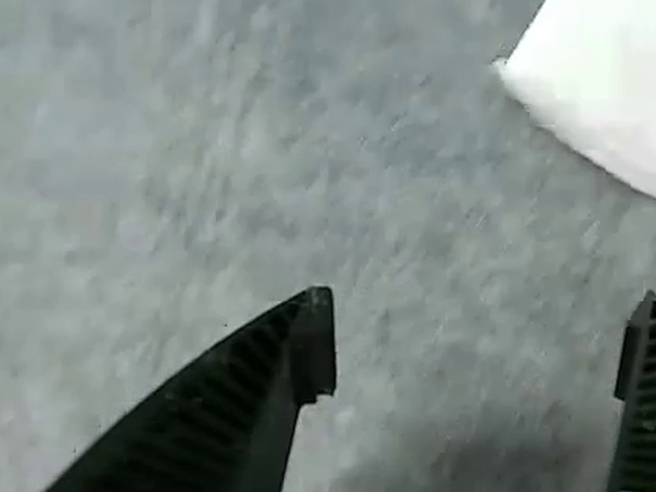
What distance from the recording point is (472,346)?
261 millimetres

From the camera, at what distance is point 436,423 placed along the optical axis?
0.274m

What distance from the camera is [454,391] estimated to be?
0.268m

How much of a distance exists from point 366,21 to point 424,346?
116 mm

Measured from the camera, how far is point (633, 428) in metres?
0.092

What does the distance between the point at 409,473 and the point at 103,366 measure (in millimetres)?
122

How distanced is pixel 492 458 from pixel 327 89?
0.503ft

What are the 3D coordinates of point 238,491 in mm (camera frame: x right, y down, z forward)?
(-11, 30, 90)

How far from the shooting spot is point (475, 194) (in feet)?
0.789

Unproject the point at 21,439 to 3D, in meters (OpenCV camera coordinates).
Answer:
(-0.117, 0.073, 0.287)

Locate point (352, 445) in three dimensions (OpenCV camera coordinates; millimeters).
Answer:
(9, 75, 279)

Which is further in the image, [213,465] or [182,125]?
[182,125]

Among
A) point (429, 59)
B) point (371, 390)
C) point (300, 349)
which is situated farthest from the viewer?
point (371, 390)

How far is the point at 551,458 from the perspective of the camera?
277 mm

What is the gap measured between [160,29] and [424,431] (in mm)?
172

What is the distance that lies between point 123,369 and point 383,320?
0.098 meters

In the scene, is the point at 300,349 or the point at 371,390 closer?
the point at 300,349

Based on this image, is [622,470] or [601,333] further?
[601,333]

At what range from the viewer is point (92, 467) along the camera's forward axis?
0.295 feet

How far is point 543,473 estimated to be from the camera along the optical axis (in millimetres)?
280

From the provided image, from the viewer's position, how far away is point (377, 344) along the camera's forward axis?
0.861ft

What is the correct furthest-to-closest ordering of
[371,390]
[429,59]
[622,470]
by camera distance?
1. [371,390]
2. [429,59]
3. [622,470]

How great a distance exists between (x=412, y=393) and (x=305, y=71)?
0.124 metres
